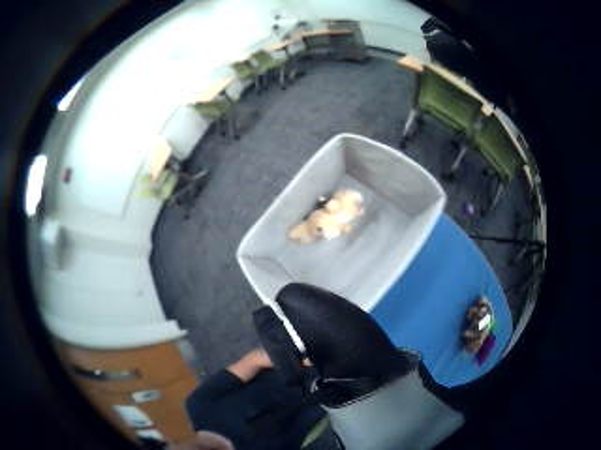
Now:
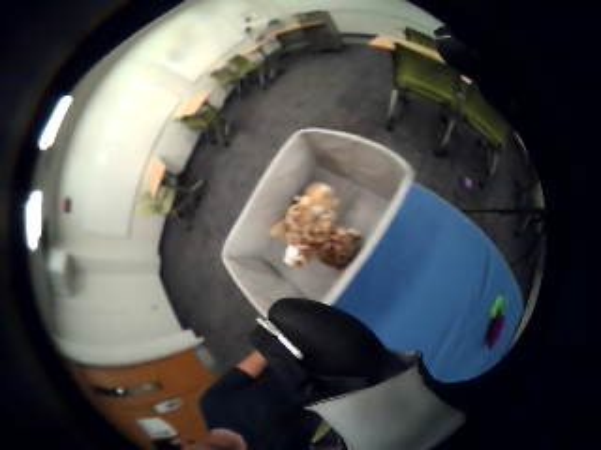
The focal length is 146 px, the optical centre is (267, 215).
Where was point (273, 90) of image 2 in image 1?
[291, 91]
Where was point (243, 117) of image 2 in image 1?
[257, 113]
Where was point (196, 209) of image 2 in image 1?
[196, 198]
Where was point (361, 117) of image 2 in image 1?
[376, 131]
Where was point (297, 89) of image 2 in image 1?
[316, 93]
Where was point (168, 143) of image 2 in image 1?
[177, 127]
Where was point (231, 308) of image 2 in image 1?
[220, 304]
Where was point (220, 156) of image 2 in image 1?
[228, 149]
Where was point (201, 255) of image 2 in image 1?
[196, 247]
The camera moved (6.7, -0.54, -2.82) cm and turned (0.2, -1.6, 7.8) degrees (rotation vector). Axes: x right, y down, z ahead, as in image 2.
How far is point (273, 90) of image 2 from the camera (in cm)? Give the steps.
In image 1: (291, 91)
Lens distortion: too large to triangulate
Estimated depth: about 184.8 cm
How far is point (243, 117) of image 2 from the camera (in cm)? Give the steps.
In image 1: (257, 113)
Lens distortion: too large to triangulate
Estimated depth: about 205.8 cm
